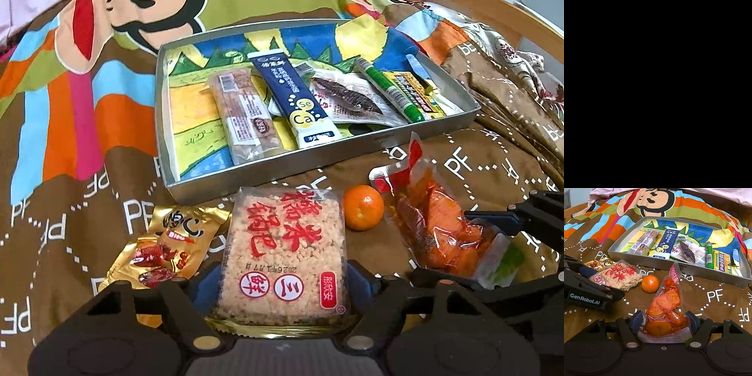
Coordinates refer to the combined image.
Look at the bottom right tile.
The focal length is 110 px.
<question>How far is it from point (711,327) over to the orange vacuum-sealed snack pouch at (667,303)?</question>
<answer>About 7.0 centimetres.</answer>
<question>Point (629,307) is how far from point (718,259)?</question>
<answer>23.2 centimetres</answer>
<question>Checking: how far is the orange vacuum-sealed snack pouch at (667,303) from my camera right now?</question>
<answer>The orange vacuum-sealed snack pouch at (667,303) sits about 13.5 centimetres away.</answer>
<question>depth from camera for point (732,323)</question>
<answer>7.1 centimetres.</answer>
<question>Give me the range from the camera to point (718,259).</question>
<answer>Estimated at 23.9 centimetres.</answer>
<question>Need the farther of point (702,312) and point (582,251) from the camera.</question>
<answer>Point (582,251), by depth.</answer>
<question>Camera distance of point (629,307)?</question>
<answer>I'd say 16.3 centimetres.</answer>
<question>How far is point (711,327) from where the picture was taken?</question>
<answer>7.2 centimetres.</answer>
